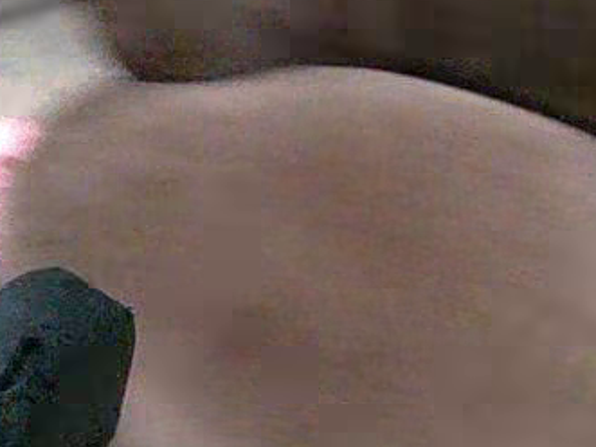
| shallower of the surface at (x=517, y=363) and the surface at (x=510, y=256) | the surface at (x=517, y=363) |
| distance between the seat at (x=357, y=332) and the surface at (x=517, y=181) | 234 millimetres |
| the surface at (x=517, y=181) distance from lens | 607 millimetres |
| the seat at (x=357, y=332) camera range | 457 millimetres |
